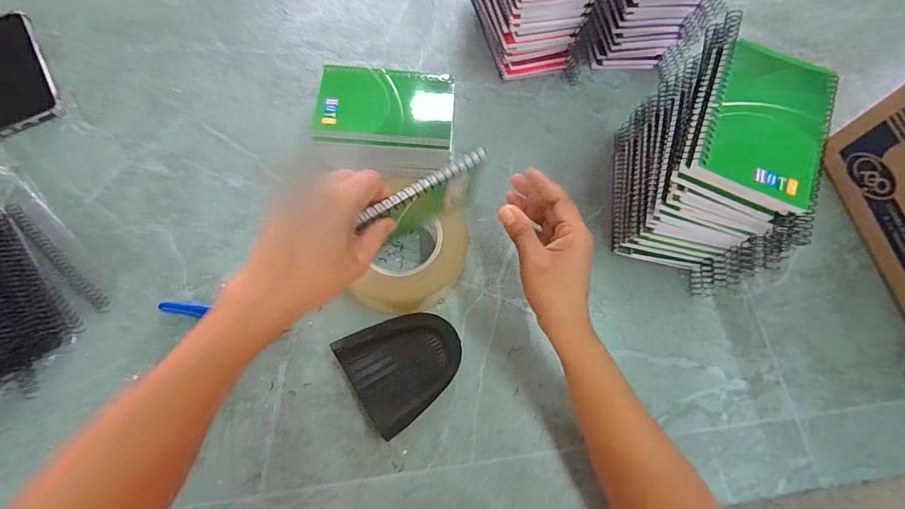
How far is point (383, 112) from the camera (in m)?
0.43
